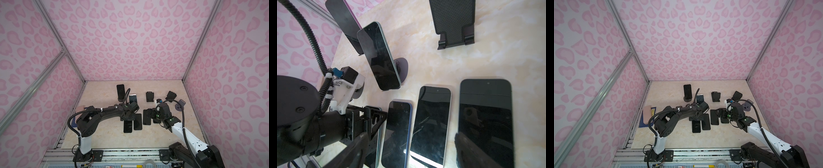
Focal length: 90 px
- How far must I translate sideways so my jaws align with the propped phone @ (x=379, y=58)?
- 7.3 cm to the left
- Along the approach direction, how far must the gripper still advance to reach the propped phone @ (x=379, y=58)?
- 16.8 cm
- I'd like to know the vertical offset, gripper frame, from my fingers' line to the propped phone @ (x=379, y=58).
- 3.8 cm up
